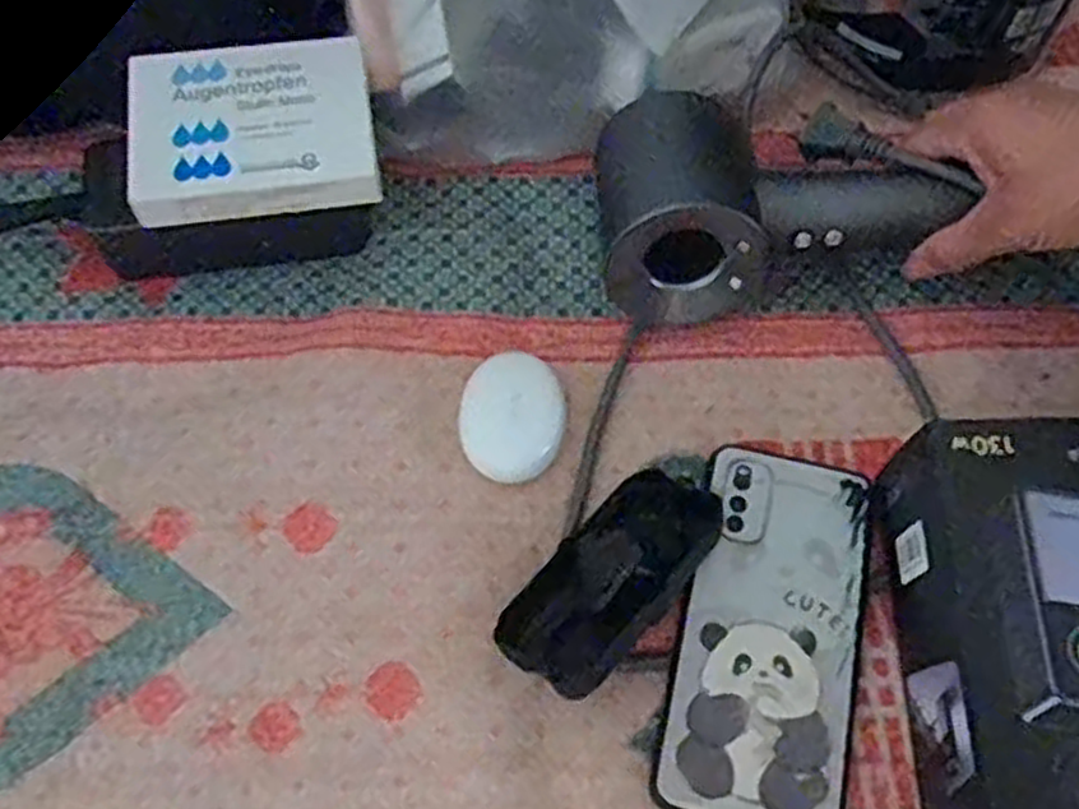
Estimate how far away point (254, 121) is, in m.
0.428
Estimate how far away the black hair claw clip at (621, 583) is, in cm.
39.8
